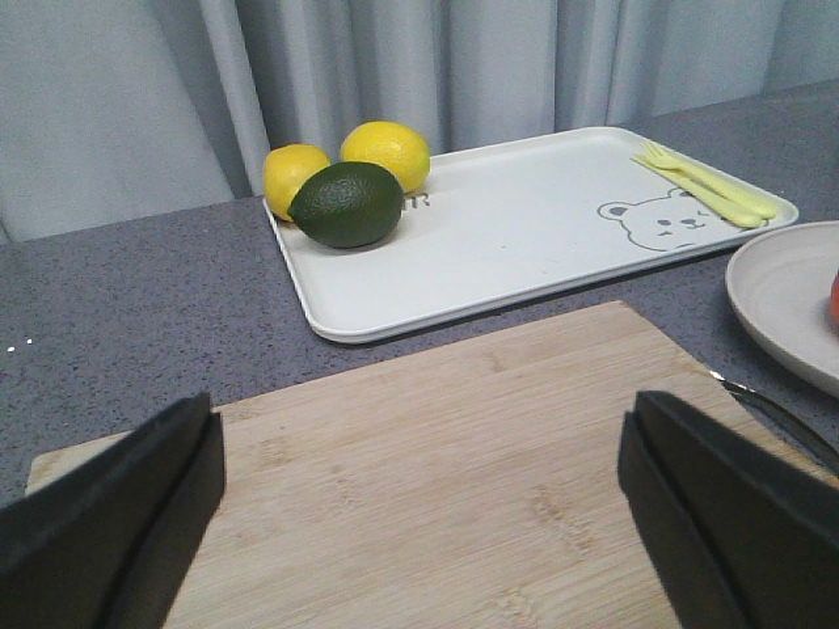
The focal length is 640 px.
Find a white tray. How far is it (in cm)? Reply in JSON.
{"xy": [526, 219], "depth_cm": 52.8}
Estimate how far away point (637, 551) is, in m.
0.247
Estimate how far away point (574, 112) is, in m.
0.722
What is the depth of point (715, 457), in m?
0.081
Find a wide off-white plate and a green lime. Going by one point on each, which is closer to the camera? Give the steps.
Wide off-white plate: pixel (779, 275), depth ≈ 42.1 cm
Green lime: pixel (348, 206), depth ≈ 46.3 cm
Compare the depths: 42.1 < 46.3
Answer: wide off-white plate
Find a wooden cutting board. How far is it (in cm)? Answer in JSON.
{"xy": [433, 488], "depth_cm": 27.8}
